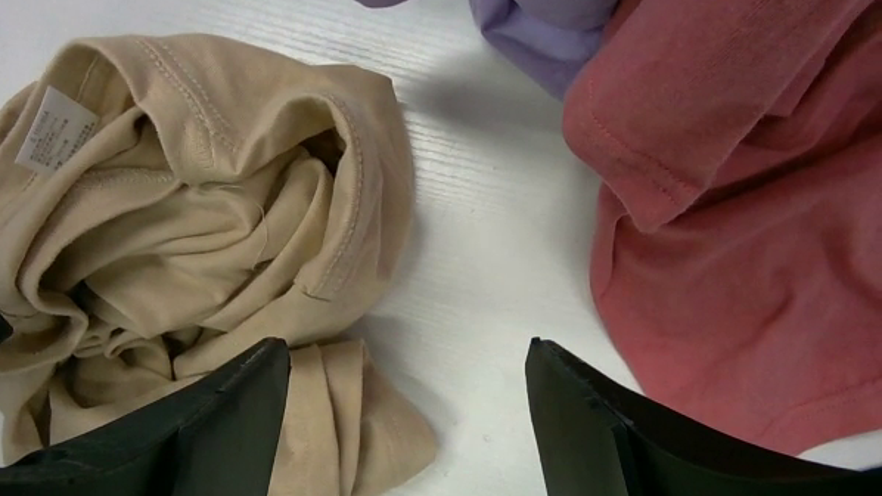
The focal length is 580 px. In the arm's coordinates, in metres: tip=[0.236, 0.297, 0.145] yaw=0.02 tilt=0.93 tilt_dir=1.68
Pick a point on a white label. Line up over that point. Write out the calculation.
White label: at (64, 124)
Going straight down, the gripper lands at: (447, 331)
Offset right in the image ≈ -0.133 m
Offset up in the image ≈ 0.082 m
Image right, in the arm's axes = (cos(yaw), sin(yaw)) = (cos(0.02), sin(0.02)) = (1.000, 0.020)
Image up, in the arm's axes = (-sin(yaw), cos(yaw)) = (-0.020, 1.000)
Move = offset right · image right + offset up · image up = -0.133 · (1.000, 0.020) + 0.082 · (-0.020, 1.000) = (-0.135, 0.079) m
Target = tip + move = (0.236, 0.297) + (-0.135, 0.079) = (0.101, 0.376) m
Distance to move = √((-0.135)² + 0.079²) = 0.156 m
Already lined up (within 0.02 m)? 0.156 ≥ 0.02, so no
